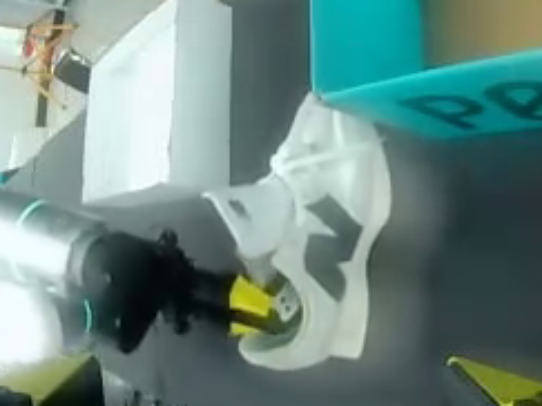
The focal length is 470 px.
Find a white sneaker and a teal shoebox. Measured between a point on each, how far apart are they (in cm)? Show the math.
White sneaker: pixel (311, 217), depth ≈ 43.2 cm
Teal shoebox: pixel (375, 68), depth ≈ 36.7 cm
Gap across the image ≈ 13.3 cm
Depth gap = 43.2 − 36.7 = 6.5 cm
Total distance = √(gap across the image² + depth gap²) = √(13.3² + 6.5²) = 14.8 cm
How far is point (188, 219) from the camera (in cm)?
75.0
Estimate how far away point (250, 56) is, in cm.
64.8
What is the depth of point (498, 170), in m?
0.372
